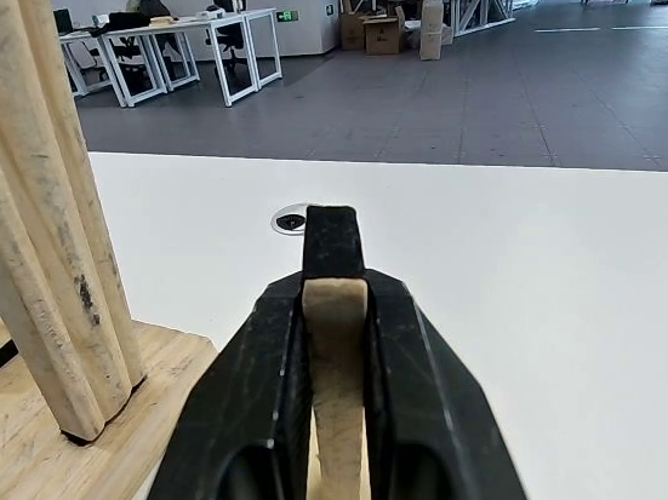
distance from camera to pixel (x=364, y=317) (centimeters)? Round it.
7

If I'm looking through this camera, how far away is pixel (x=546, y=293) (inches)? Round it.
8

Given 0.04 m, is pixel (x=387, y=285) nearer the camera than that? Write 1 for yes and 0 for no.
0

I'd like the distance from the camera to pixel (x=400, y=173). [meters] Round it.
0.34

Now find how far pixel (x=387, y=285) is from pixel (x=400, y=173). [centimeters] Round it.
28

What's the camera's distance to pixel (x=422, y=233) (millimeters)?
268

